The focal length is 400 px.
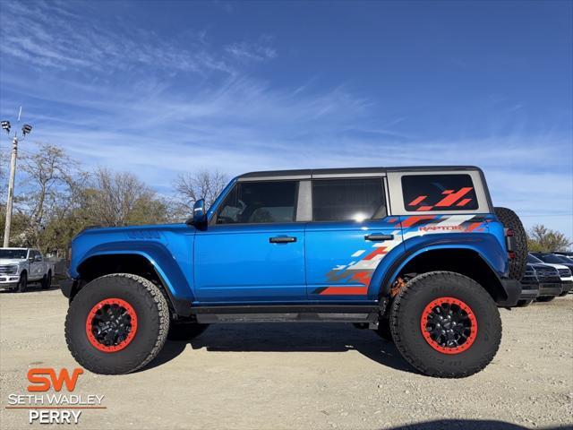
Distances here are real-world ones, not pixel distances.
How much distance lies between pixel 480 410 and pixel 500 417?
0.51 feet

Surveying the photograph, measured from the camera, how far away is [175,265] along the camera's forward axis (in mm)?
4168

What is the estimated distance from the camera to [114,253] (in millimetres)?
4219

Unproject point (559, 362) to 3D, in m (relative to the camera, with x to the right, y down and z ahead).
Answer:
(3.00, 1.62, 4.42)

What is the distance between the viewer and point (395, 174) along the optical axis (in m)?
4.34

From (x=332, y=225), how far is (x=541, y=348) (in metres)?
3.36

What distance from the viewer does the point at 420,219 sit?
4086mm

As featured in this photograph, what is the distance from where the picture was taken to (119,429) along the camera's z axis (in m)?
2.78

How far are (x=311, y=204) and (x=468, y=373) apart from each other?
2.22 meters

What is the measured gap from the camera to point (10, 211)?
895 inches

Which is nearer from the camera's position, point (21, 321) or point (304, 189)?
point (304, 189)

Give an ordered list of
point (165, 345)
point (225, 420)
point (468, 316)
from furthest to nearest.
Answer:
point (165, 345) → point (468, 316) → point (225, 420)

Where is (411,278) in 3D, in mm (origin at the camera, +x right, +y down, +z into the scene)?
(1368, 691, 4391)

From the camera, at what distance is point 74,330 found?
4.04m

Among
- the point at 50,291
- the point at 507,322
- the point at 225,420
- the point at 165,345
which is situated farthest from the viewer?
the point at 50,291

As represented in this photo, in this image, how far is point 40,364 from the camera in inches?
172

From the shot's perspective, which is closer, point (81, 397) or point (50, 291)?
point (81, 397)

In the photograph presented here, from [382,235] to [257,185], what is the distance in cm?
148

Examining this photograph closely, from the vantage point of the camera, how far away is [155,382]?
3.77 m

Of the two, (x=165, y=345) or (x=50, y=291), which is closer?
(x=165, y=345)

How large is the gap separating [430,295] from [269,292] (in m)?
1.58

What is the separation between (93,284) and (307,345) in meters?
2.69

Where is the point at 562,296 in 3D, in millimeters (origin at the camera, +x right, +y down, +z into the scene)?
(9570, 2807, 13891)
